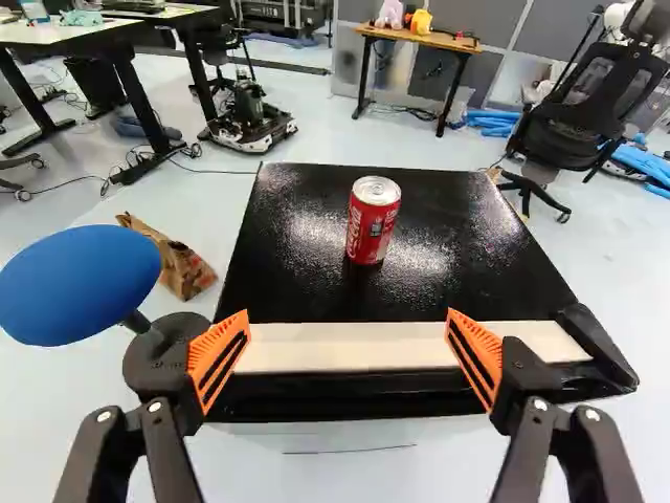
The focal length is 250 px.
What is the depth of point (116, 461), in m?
0.098
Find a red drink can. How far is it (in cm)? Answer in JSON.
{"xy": [374, 220], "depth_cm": 27.8}
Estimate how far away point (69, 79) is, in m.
2.775
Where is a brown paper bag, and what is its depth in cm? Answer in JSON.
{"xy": [186, 270], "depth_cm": 103.4}
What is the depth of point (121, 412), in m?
0.109
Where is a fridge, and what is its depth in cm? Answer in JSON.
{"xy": [305, 277], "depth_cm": 32.6}
